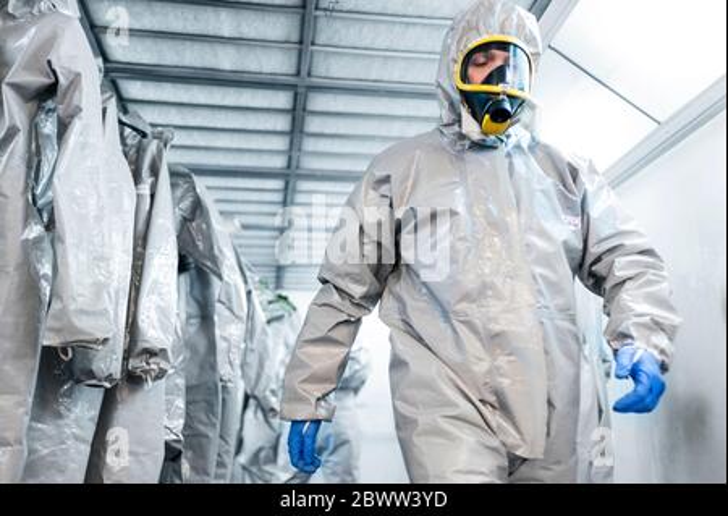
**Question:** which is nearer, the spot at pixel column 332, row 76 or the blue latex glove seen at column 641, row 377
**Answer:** The blue latex glove seen at column 641, row 377.

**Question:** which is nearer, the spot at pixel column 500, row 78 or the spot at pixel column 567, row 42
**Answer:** The spot at pixel column 500, row 78.

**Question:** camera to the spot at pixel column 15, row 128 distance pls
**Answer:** About 2.05m.

